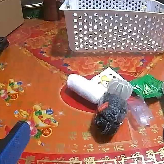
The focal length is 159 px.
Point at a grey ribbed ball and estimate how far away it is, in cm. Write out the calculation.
Position in the image: (120, 89)
Endpoints: (108, 82), (131, 93)
Apparent size = √((131 - 108)² + (93 - 82)²) = 25 px
Actual size ≈ 4.3 cm
Distance from the camera = focal length × actual size / apparent size = 159 × 4.3 / 25 = 27.3 cm
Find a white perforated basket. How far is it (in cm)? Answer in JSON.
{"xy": [118, 27], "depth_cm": 34.5}
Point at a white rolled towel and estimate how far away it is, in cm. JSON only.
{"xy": [80, 87], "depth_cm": 26.8}
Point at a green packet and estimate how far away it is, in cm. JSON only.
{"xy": [147, 86], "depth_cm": 29.0}
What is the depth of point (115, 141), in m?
0.217
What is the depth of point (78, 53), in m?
0.409
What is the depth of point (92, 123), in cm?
24.2
